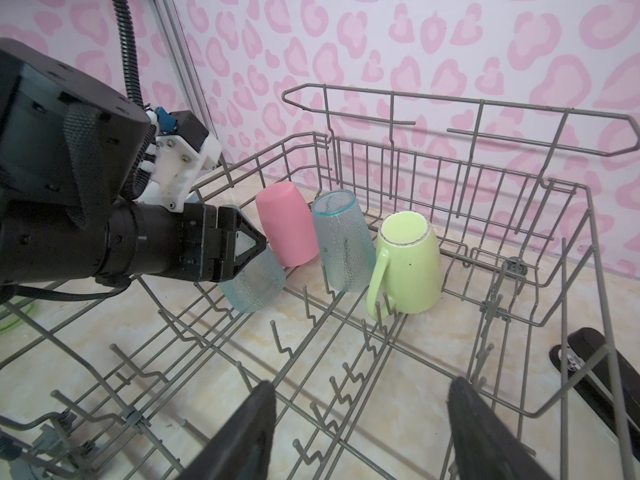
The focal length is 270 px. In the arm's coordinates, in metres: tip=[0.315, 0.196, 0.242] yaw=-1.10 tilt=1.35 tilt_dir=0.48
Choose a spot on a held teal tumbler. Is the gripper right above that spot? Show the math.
Held teal tumbler: pixel (253, 282)
Spot straight below the gripper: below the image
Offset right in the image ≈ -0.138 m
Offset up in the image ≈ 0.197 m
Image right, in the arm's axes = (cos(yaw), sin(yaw)) = (cos(-1.10), sin(-1.10)) = (0.454, -0.891)
Image up, in the arm's axes = (-sin(yaw), cos(yaw)) = (0.891, 0.454)
Move = offset right × image right + offset up × image up = -0.138 × (0.454, -0.891) + 0.197 × (0.891, 0.454) = (0.113, 0.212) m
New position = tip + move = (0.315, 0.196) + (0.113, 0.212) = (0.428, 0.408) m
Length of the move = √(0.113² + 0.212²) = 0.240 m
Lined up (within 0.02 m)? 0.240 ≥ 0.02, so no
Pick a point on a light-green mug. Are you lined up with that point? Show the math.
Light-green mug: pixel (409, 266)
Spot straight below the gripper: below the image
Offset right in the image ≈ 0.055 m
Offset up in the image ≈ 0.174 m
Image right, in the arm's axes = (cos(yaw), sin(yaw)) = (cos(-1.10), sin(-1.10)) = (0.454, -0.891)
Image up, in the arm's axes = (-sin(yaw), cos(yaw)) = (0.891, 0.454)
Move = offset right × image right + offset up × image up = 0.055 × (0.454, -0.891) + 0.174 × (0.891, 0.454) = (0.180, 0.030) m
New position = tip + move = (0.315, 0.196) + (0.180, 0.030) = (0.495, 0.226) m
Length of the move = √(0.180² + 0.030²) = 0.182 m
Lined up (within 0.02 m)? 0.182 ≥ 0.02, so no
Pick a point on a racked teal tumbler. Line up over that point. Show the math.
Racked teal tumbler: pixel (342, 241)
Spot straight below the gripper: below the image
Offset right in the image ≈ -0.023 m
Offset up in the image ≈ 0.228 m
Image right, in the arm's axes = (cos(yaw), sin(yaw)) = (cos(-1.10), sin(-1.10)) = (0.454, -0.891)
Image up, in the arm's axes = (-sin(yaw), cos(yaw)) = (0.891, 0.454)
Move = offset right × image right + offset up × image up = -0.023 × (0.454, -0.891) + 0.228 × (0.891, 0.454) = (0.193, 0.124) m
New position = tip + move = (0.315, 0.196) + (0.193, 0.124) = (0.508, 0.320) m
Length of the move = √(0.193² + 0.124²) = 0.229 m
Lined up before moving (within 0.02 m)? 0.229 ≥ 0.02, so no
